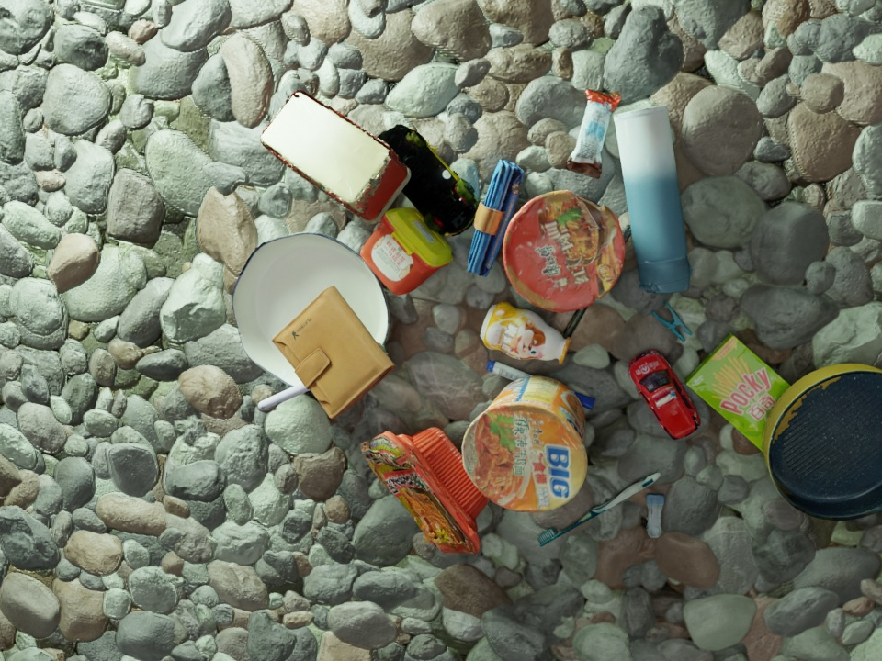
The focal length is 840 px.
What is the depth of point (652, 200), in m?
0.96
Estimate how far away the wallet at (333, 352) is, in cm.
103.9
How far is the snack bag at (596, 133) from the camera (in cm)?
100.5
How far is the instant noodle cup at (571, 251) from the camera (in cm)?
98.8
